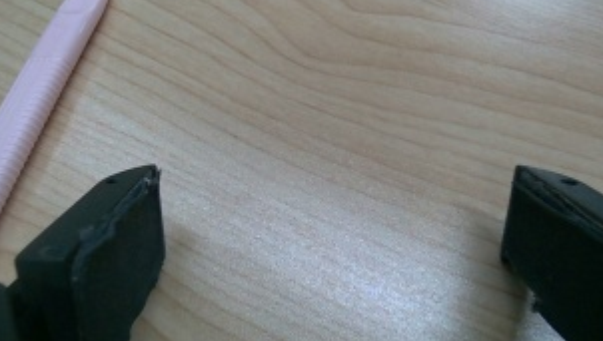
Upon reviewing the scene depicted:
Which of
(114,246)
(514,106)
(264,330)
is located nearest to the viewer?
(114,246)

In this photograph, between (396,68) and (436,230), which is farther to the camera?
(396,68)

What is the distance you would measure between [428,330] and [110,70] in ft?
0.37

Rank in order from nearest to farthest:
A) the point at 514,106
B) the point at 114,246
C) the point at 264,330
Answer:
1. the point at 114,246
2. the point at 264,330
3. the point at 514,106

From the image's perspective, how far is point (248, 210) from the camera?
4.33 inches

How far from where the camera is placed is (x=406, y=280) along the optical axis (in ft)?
0.34

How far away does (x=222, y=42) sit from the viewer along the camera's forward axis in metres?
0.14

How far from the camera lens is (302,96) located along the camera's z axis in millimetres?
126

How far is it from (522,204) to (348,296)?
4.2cm

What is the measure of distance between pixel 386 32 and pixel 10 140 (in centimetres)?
11.4

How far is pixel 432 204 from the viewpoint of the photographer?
0.11 metres

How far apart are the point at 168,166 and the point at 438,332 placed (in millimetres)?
78

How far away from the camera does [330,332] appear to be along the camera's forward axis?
0.10 meters

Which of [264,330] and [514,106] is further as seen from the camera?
[514,106]

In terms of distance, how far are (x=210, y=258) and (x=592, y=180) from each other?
10.0 cm

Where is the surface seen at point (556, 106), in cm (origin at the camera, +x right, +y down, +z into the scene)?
(7.3, -1.8, 12.4)

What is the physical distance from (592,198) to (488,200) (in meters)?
0.04

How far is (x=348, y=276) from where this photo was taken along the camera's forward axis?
0.10 meters

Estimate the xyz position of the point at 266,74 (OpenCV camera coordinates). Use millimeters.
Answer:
(-10, -29, 130)

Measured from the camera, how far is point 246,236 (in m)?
0.11

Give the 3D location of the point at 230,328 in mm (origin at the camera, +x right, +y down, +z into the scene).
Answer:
(-16, 35, 97)

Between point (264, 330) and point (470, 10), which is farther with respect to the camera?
point (470, 10)

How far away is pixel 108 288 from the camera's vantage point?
0.223 feet
